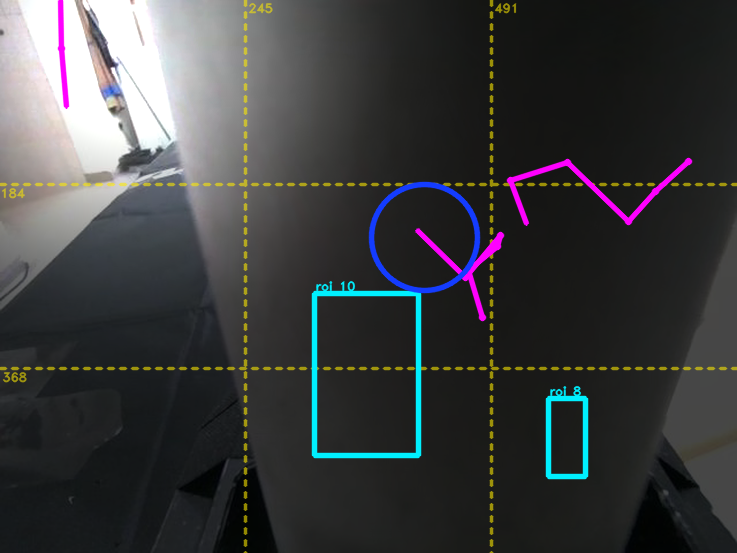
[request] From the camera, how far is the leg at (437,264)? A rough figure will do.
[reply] 4 cm
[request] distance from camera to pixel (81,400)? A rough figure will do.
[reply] 26 cm
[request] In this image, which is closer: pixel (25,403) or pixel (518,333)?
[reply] pixel (518,333)
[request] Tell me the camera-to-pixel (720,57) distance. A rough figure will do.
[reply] 4 cm
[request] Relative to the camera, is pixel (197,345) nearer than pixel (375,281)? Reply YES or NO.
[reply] NO
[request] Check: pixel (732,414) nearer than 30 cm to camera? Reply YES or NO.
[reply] YES
